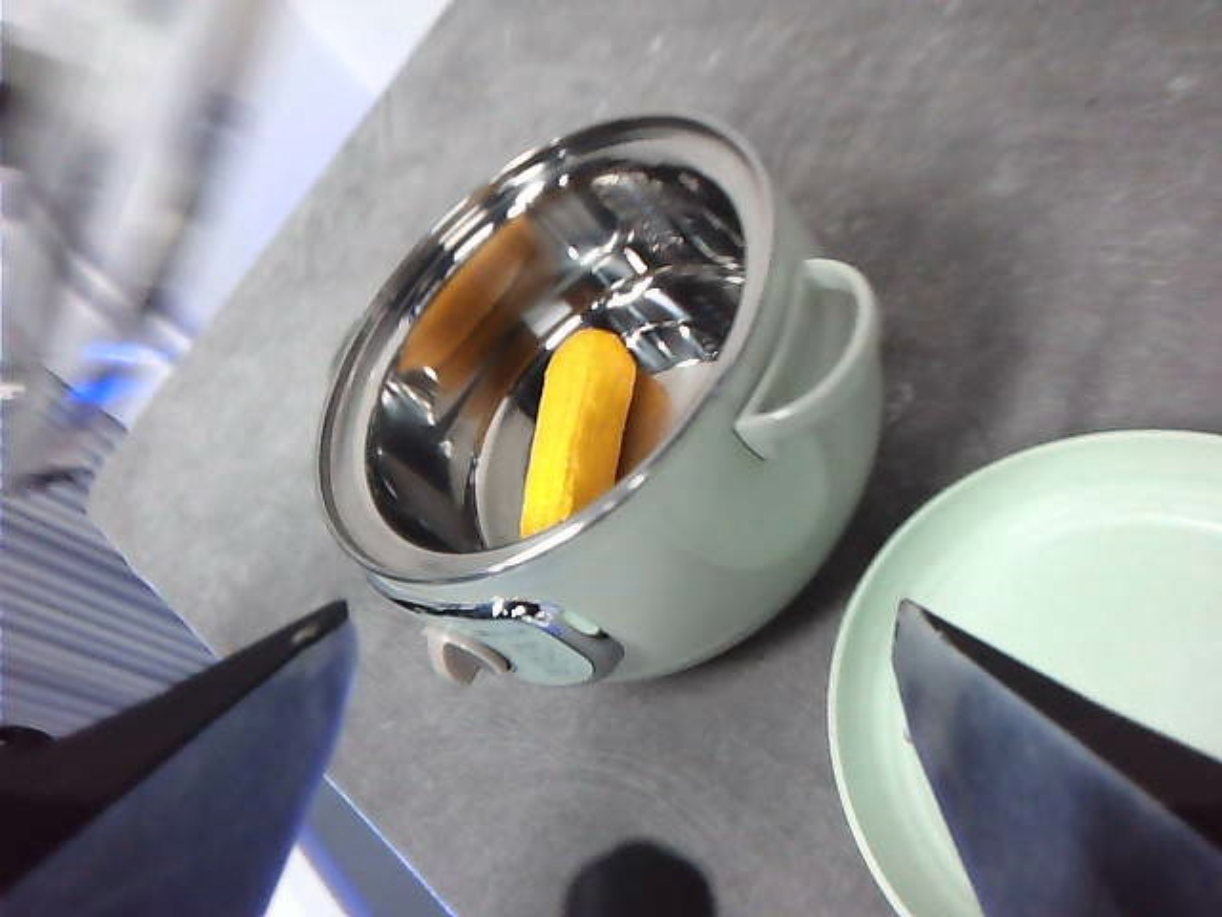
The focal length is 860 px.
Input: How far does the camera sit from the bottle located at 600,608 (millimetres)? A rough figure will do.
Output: This image doesn't seem to have a bottle in it.
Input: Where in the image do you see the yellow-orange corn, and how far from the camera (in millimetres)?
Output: 577,432, 391 mm
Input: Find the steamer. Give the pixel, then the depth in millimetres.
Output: 650,518, 297 mm
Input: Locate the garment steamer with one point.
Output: I don't see the garment steamer anywhere in the frame.
